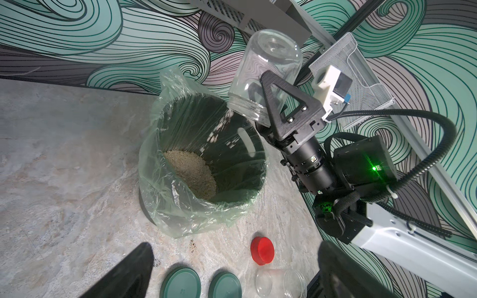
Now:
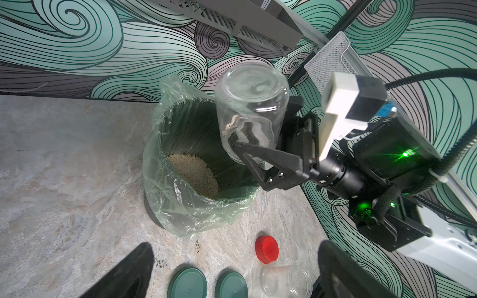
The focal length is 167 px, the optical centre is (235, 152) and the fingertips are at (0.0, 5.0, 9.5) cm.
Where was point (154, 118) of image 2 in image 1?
[153, 112]
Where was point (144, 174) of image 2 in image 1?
[140, 172]
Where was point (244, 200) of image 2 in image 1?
[244, 204]
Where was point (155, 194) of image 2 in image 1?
[151, 194]
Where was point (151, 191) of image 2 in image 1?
[147, 190]
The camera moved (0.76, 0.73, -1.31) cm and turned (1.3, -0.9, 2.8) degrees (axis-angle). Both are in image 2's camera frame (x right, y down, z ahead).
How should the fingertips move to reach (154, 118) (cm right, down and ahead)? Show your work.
Match in image 1: (153, 112)
Lens distortion: small
Corrected for the turn = (153, 112) rotated by (-1.3, 0.9, -2.8) degrees = (155, 120)
Shift in y = 120 - 118 = 2 px, too small to triangulate
Depth ≈ 26.1 cm
Right of the camera ≈ -12.6 cm
Down from the camera ≈ -5.0 cm
Offset = (right, down, depth) - fingertips = (-12.6, -5.0, 26.1) - (0.0, 5.0, 9.5) = (-12.6, -10.0, 16.6) cm
Between the fingers? no
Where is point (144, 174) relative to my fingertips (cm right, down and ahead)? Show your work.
Match in image 1: (140, 172)
Lens distortion: small
Corrected for the turn = (140, 172) rotated by (-1.3, 0.9, -2.8) degrees = (144, 180)
Shift in y = 180 - 174 = 6 px, too small to triangulate
Depth ≈ 24.8 cm
Right of the camera = (x - centre x) · depth / focal length = (144 - 235) · 24.8 / 167 = -13.5 cm
Down from the camera = (y - centre y) · depth / focal length = (174 - 152) · 24.8 / 167 = 3.3 cm
Offset = (right, down, depth) - fingertips = (-13.5, 3.3, 24.8) - (0.0, 5.0, 9.5) = (-13.5, -1.7, 15.3) cm
Between the fingers? no
